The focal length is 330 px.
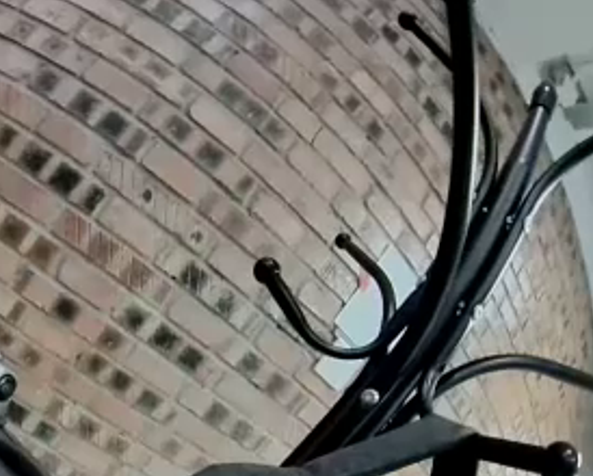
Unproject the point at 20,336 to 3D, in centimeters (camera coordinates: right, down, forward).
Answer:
(-45.7, 13.9, 40.1)

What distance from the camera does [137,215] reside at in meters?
0.517

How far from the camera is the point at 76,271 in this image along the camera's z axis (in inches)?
18.14

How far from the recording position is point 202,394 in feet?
1.815

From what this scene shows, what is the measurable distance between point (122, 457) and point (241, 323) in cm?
36.6

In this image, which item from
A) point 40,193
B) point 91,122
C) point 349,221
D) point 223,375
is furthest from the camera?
point 349,221

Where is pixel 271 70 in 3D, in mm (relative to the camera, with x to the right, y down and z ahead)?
(-29, -315, 648)

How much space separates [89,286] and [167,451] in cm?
36.8

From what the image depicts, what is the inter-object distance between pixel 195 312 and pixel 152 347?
0.333 feet

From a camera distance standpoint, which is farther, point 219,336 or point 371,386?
point 219,336

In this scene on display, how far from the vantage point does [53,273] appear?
1.446ft

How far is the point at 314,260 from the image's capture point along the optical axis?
669mm

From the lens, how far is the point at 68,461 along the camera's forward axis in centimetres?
41.3

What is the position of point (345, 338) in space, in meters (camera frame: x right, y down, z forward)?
(0.109, 0.202, 0.700)

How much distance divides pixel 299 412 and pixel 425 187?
1.864 feet

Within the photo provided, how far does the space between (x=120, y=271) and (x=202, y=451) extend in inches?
15.90

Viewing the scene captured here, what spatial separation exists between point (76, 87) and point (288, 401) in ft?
2.340

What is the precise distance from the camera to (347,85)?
2.378 ft

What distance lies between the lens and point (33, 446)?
15.09 inches

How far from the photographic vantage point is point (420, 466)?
85.7 cm

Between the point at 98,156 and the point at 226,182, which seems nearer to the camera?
the point at 98,156

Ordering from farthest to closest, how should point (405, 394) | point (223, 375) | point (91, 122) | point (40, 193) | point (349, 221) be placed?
1. point (349, 221)
2. point (223, 375)
3. point (91, 122)
4. point (40, 193)
5. point (405, 394)

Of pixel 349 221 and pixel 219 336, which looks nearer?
pixel 219 336
